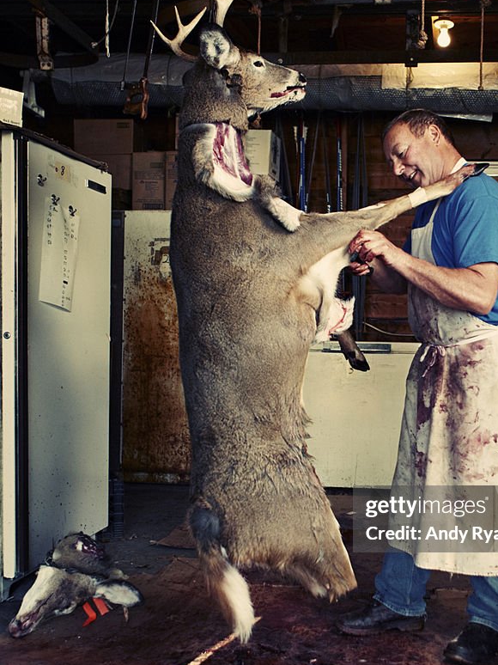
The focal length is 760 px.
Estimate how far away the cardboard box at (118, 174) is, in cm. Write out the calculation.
Opposite edges: (115, 154), (115, 189)
True span: about 28.8 cm
Span in pixels = 189 - 154 = 35 px
Depth = focal length * true span / span in pixels = 760 * 28.8 / 35 = 625.4 cm
